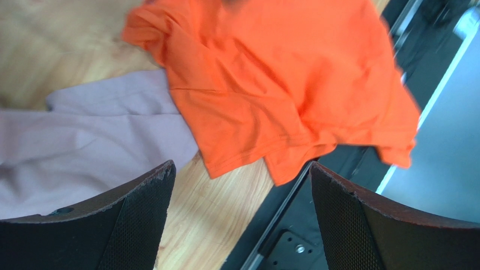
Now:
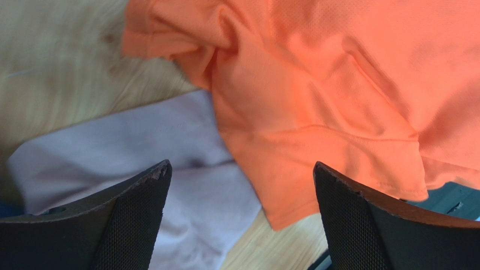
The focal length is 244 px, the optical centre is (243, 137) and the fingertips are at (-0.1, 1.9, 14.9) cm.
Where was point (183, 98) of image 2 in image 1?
[150, 72]
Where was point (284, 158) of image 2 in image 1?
[212, 112]
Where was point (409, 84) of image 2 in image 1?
[278, 68]
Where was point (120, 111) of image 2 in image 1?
[114, 78]
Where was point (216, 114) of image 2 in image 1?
[168, 80]
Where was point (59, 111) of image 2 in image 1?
[80, 75]
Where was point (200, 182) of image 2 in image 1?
[158, 125]
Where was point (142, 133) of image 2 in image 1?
[124, 90]
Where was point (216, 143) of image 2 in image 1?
[168, 99]
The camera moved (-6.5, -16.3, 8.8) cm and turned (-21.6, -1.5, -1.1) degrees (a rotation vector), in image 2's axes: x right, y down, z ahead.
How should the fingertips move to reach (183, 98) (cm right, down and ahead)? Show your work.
In image 1: (150, 72)
Lens distortion: small
Corrected for the turn = (150, 72) rotated by (21.6, 1.5, 1.1) degrees = (142, -44)
Disparity in y = -44 − 98 = -142 px
Pixels from centre = -44 − 137 = -181 px
Depth = (focal length × move down − pixels from centre × move ahead) ÷ disparity = (244 × (-16.3) − (-181) × 8.8) ÷ (-142) = (-3977.2 − (-1592.8)) ÷ (-142) = -2384.4 ÷ (-142) = 16.8 cm
Right of the camera = (x − centre x) × depth ÷ focal length = (183 − 243) × 16.8 ÷ 244 = -4.1 cm
Down from the camera = (y − centre y) × depth ÷ focal length = (98 − 137) × 16.8 ÷ 244 = -2.7 cm
From the fingertips = (right, down, depth) − fingertips = (-4.1, -2.7, 16.8) − (-0.1, 1.9, 14.9) = (-4.0, -4.6, 1.9) cm
Would closing now pinch that exact spot? no
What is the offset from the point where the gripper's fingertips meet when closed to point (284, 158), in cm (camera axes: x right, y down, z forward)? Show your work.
In image 1: (212, 112)
Lens distortion: small
Corrected for the turn = (212, 112) rotated by (21.6, 1.5, 1.1) degrees = (217, 10)
Disparity in y = 10 − 158 = -148 px
Pixels from centre = 10 − 137 = -127 px
Depth = (focal length × move down − pixels from centre × move ahead) ÷ disparity = (244 × (-16.3) − (-127) × 8.8) ÷ (-148) = (-3977.2 − (-1117.6)) ÷ (-148) = -2859.6 ÷ (-148) = 19.3 cm
Right of the camera = (x − centre x) × depth ÷ focal length = (284 − 243) × 19.3 ÷ 244 = 3.2 cm
Down from the camera = (y − centre y) × depth ÷ focal length = (158 − 137) × 19.3 ÷ 244 = 1.7 cm
From the fingertips = (right, down, depth) − fingertips = (3.2, 1.7, 19.3) − (-0.1, 1.9, 14.9) = (3.3, -0.2, 4.4) cm
Would closing now pinch that exact spot? no
